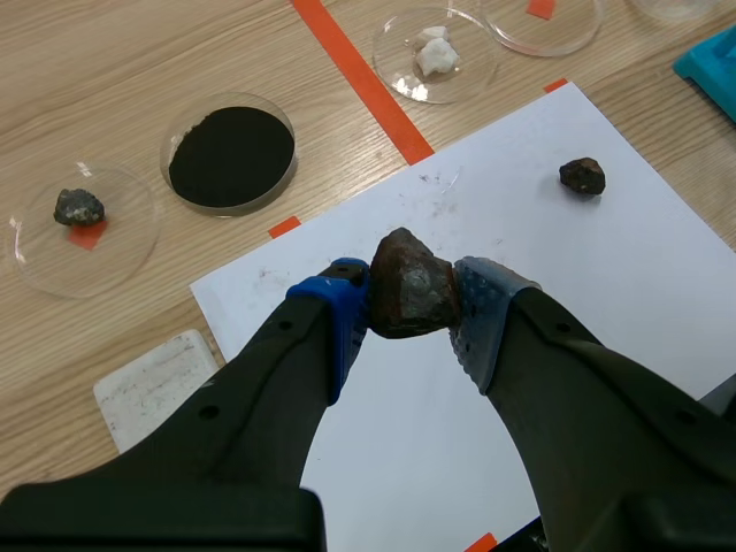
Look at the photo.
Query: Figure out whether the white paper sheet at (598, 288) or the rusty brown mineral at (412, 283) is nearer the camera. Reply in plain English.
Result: It's the rusty brown mineral.
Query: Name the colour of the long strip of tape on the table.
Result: Orange-red
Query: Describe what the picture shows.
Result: A gripper holds a dark brown rock above a white sheet of paper on a wooden table, with other rocks, clear round dishes, a dish of black powder and strips of orange tape around it.
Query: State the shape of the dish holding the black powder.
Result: Round
